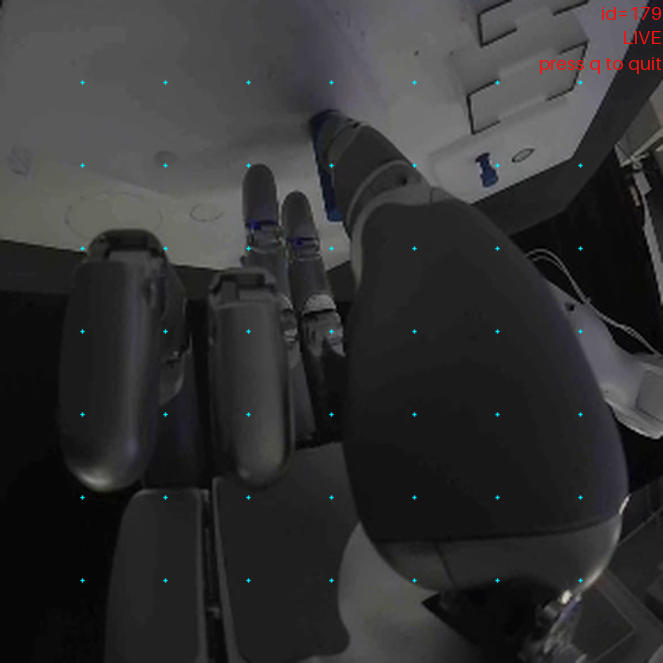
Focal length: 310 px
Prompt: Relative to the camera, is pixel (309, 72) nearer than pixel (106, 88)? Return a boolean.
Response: false

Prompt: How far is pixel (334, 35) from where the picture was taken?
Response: 8.3 cm from the camera.

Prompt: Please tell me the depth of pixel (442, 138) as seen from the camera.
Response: Approximately 17.9 cm.

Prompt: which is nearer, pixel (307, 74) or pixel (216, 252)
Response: It's pixel (307, 74).

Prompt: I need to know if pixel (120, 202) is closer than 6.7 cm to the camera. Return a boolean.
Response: false

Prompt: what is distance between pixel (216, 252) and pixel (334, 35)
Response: Looks like 20.7 cm.

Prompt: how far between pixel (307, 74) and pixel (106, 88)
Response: Approximately 7.2 cm.

